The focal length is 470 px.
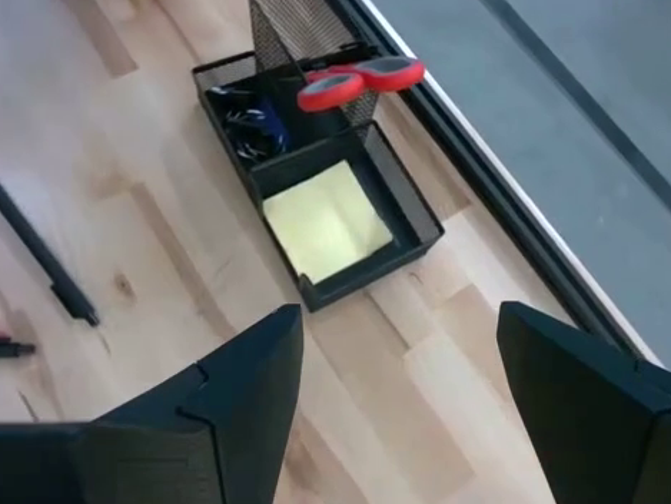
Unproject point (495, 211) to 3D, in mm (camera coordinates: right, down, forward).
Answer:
(135, -34, 384)

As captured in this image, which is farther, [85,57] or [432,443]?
[85,57]

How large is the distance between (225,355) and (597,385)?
5.9cm

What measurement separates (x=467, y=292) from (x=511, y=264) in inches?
1.88

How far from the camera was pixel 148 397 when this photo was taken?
0.066 m

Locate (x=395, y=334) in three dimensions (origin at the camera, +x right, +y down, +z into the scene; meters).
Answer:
(0.045, 0.061, 0.348)

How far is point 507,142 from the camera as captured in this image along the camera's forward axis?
1.405 meters

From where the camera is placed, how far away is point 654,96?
153.1 centimetres

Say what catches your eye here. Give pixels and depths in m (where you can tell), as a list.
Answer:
- small black mesh desk organizer (402,251)
- red-handled scissors (358,79)
- black pen (39,249): 0.340 m

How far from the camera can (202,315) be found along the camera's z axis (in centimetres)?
33.9

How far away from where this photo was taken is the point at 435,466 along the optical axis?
0.320 m

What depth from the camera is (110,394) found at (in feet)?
1.039

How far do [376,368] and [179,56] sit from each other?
307 millimetres

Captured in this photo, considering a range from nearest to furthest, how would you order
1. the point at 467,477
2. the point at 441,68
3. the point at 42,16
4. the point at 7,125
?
the point at 467,477 → the point at 7,125 → the point at 42,16 → the point at 441,68

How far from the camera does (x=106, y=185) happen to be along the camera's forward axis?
364mm

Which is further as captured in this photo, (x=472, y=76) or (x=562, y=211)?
(x=472, y=76)

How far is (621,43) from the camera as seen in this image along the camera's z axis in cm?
159.7

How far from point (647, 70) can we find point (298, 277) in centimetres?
179.3
